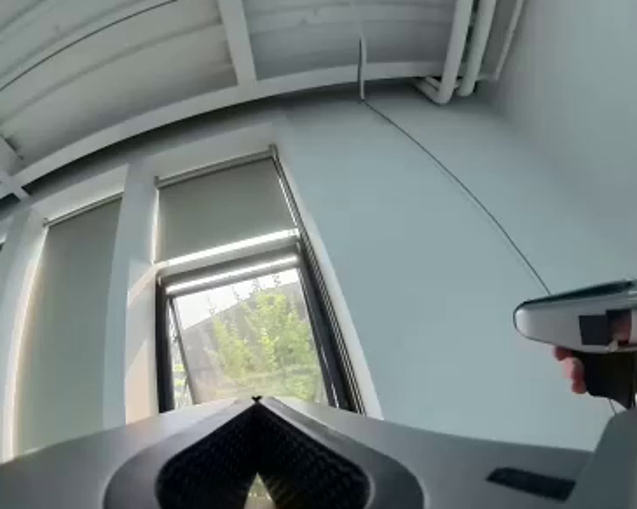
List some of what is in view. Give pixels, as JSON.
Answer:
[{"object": "window screen", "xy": [215, 206]}]

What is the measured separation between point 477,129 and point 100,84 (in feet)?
6.883

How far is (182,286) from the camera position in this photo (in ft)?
3.660

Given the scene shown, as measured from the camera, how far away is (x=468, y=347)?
0.753m

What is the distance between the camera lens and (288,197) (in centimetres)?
130.5

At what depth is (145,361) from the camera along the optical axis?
0.792 metres

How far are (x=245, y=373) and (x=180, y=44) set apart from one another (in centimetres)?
171.6

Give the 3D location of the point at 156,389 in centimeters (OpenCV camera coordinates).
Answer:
(-60.4, 52.5, 80.5)

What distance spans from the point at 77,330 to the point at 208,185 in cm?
102.3

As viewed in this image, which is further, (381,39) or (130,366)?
(381,39)

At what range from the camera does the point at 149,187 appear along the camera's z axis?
121.4 cm

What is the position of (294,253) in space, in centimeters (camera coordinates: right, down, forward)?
(-11.1, -0.4, 120.5)

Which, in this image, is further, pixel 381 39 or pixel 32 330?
pixel 381 39

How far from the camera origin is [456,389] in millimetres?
688

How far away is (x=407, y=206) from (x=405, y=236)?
0.481ft

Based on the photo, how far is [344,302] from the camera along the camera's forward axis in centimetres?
83.2

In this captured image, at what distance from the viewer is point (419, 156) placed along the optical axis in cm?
121.1
